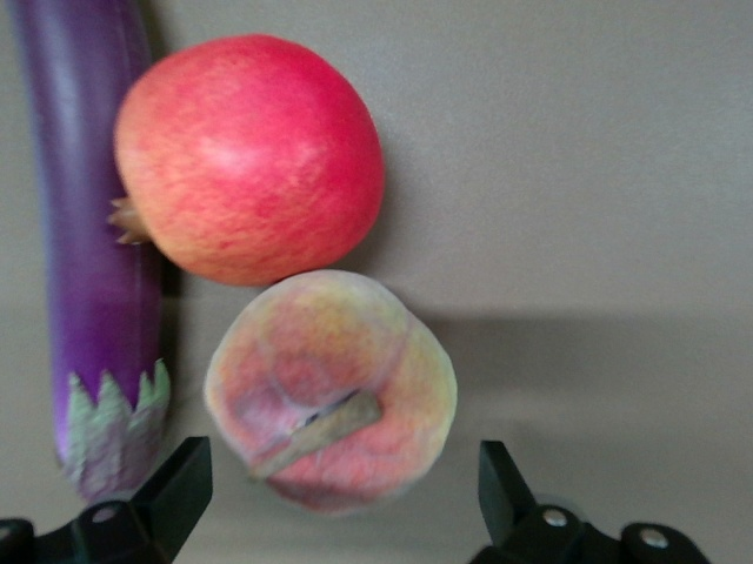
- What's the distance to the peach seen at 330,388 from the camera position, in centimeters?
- 11.9 cm
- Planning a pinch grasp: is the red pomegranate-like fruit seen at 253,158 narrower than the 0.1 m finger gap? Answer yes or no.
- Yes
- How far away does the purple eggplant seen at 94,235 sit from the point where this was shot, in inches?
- 6.0 in
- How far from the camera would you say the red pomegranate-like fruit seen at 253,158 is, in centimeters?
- 11.6 cm
